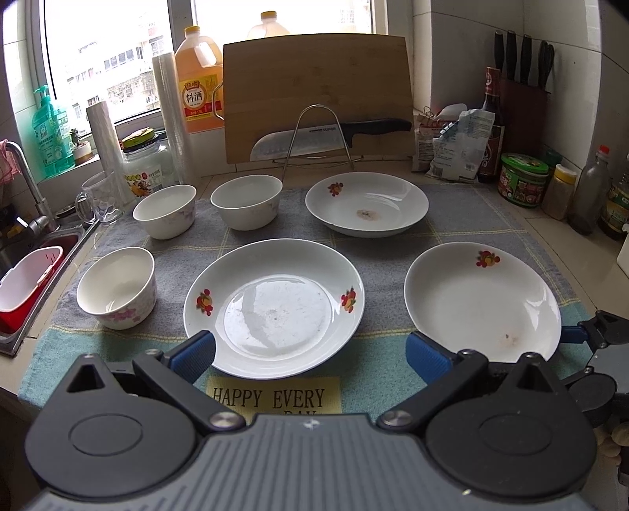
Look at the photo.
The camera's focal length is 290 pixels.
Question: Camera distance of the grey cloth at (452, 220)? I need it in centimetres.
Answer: About 41.1 cm

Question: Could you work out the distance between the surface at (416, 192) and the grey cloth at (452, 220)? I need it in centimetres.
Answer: About 7.1 cm

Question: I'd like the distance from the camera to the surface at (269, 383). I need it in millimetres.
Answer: About 241 mm

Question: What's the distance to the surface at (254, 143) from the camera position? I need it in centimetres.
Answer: About 49.2 cm

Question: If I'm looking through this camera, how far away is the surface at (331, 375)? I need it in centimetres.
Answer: About 24.2 cm

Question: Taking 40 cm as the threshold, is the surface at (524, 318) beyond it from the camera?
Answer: Nope

